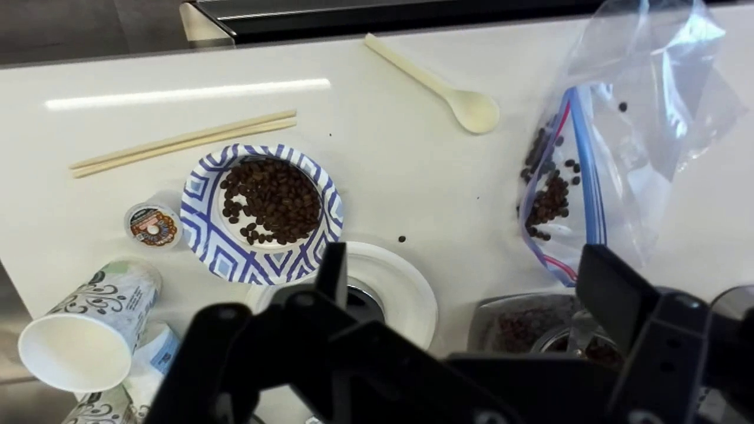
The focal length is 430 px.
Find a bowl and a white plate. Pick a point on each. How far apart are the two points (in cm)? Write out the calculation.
Bowl: at (271, 264), depth ≈ 45.4 cm
White plate: at (396, 281), depth ≈ 48.7 cm
Difference in the image plane ≈ 13.5 cm
Depth difference = 48.7 − 45.4 = 3.3 cm
Distance = √(difference in the image plane² + depth difference²) = √(13.5² + 3.3²) = 13.9 cm
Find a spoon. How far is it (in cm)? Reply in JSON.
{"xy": [475, 108], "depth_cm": 41.3}
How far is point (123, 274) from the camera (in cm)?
43.3
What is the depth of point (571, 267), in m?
0.50
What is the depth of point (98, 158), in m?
0.41
